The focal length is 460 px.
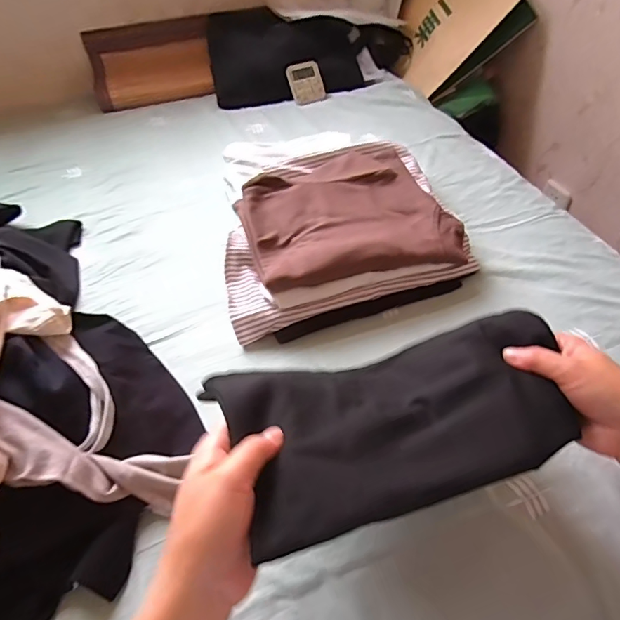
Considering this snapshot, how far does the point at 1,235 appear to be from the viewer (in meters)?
0.744

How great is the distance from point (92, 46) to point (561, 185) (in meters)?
1.197

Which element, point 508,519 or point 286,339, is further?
point 286,339

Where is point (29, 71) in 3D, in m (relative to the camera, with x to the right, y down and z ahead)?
(-0.676, -0.569, 1.275)

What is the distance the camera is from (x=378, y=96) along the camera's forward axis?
1125mm

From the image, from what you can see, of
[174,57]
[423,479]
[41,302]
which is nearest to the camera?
[423,479]

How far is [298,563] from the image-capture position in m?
0.419

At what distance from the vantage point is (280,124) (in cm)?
108.6

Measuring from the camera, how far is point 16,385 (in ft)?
1.575

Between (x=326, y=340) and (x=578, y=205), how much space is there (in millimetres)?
824

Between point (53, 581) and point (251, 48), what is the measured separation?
3.538 feet

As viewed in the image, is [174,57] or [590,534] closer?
[590,534]

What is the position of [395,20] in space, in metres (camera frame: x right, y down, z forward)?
(0.226, -0.727, 1.261)

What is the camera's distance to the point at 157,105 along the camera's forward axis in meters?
1.199

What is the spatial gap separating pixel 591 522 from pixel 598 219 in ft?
2.762

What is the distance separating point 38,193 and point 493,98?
1.056 m

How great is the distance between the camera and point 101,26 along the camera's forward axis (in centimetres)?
128.5

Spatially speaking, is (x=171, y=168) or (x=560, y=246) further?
(x=171, y=168)

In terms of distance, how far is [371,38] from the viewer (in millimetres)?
1255

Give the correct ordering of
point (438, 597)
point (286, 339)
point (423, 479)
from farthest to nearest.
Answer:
point (286, 339)
point (438, 597)
point (423, 479)

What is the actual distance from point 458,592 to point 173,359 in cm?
43.3

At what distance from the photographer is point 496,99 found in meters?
1.208

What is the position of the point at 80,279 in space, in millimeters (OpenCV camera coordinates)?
(-347, -41, 752)
